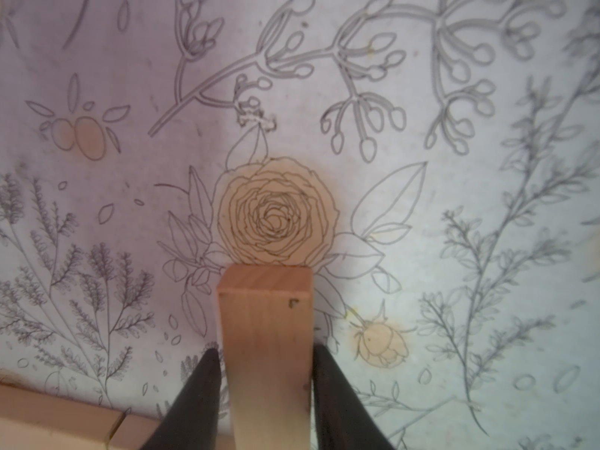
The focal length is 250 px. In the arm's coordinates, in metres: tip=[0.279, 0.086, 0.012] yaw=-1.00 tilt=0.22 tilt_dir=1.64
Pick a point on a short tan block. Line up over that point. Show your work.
Short tan block: at (265, 330)
Where the gripper would land: (266, 364)
Offset right in the picture ≈ 0.001 m
Offset up in the picture ≈ 0.023 m
Picture right, in the arm's axes = (cos(yaw), sin(yaw)) = (cos(-1.00), sin(-1.00)) = (0.540, -0.841)
Picture up, in the arm's axes = (-sin(yaw), cos(yaw)) = (0.841, 0.540)
Move = offset right · picture right + offset up · picture up = 0.001 · (0.540, -0.841) + 0.023 · (0.841, 0.540) = (0.020, 0.012) m
Goal = tip + move = (0.279, 0.086) + (0.020, 0.012) = (0.299, 0.098) m
Length of the move = √(0.020² + 0.012²) = 0.023 m
Already lined up (within 0.02 m)? 0.023 ≥ 0.02, so no
